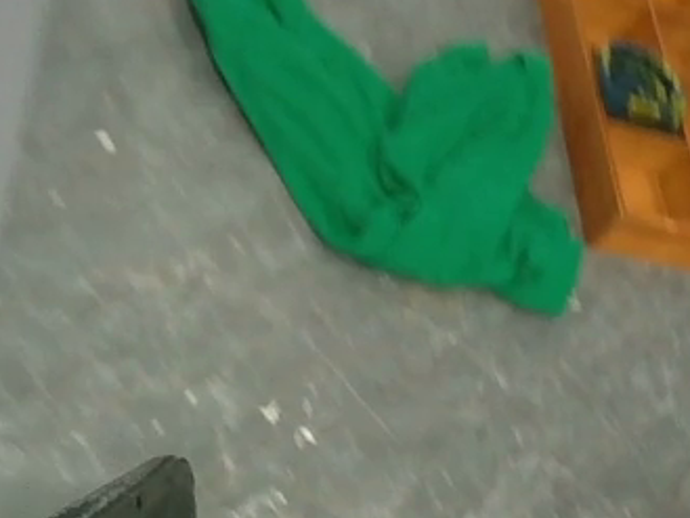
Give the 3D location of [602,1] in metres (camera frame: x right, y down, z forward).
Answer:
(0.232, -0.230, 0.814)

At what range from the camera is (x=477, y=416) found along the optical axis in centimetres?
57.4

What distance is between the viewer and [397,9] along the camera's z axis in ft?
2.493

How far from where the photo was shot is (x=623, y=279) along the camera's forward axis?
68.3 cm

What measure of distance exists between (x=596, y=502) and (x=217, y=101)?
0.370 m

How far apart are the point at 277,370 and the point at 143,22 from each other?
0.270 m

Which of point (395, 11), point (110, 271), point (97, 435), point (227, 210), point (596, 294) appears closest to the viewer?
point (97, 435)

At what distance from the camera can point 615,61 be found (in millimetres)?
729

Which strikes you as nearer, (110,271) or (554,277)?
(110,271)

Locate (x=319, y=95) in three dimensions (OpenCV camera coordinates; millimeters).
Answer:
(-14, -107, 626)

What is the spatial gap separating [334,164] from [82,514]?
0.507 metres

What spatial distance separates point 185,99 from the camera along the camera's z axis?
0.635m

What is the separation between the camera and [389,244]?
1.932ft

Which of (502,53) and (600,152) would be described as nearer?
(600,152)

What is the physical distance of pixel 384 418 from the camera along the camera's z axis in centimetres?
55.1

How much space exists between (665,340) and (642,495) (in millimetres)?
136

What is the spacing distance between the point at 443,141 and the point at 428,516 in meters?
0.256

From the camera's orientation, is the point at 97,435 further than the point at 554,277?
No

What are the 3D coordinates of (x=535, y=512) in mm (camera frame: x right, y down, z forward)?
(120, 160, 548)

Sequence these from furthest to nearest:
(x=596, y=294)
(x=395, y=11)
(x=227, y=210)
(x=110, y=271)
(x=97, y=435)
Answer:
(x=395, y=11) > (x=596, y=294) > (x=227, y=210) > (x=110, y=271) > (x=97, y=435)

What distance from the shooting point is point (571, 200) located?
712 mm

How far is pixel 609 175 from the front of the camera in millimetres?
680

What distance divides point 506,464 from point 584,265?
0.190 metres
